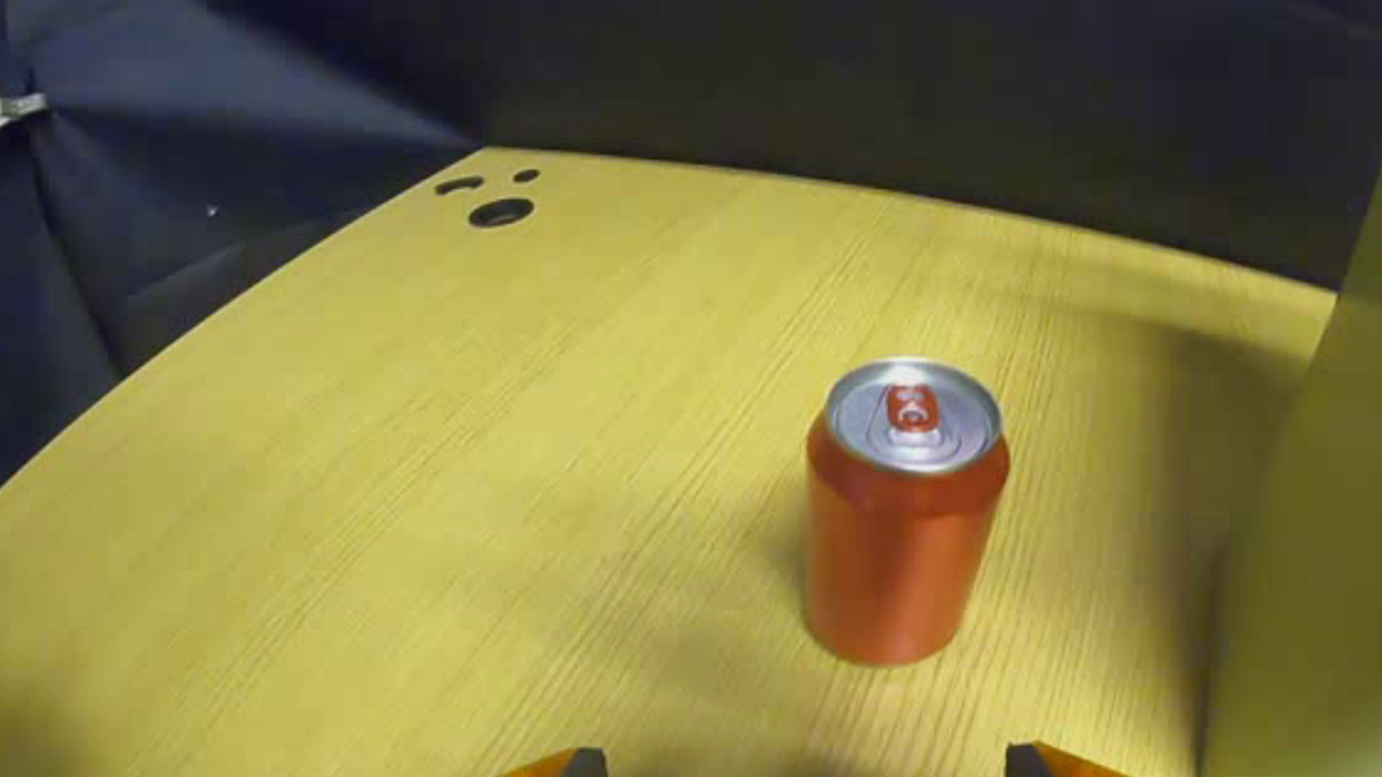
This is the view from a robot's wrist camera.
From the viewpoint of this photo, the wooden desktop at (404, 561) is 12.7 inches away.
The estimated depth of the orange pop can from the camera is 9.0 inches.
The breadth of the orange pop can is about 2.2 inches.
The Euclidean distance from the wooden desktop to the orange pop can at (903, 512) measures 9.1 inches.
